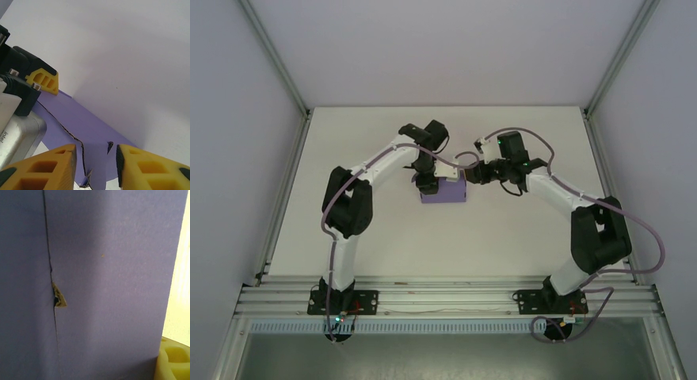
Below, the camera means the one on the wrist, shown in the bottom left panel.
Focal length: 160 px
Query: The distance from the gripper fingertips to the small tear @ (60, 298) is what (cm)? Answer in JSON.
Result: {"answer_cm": 5.1}
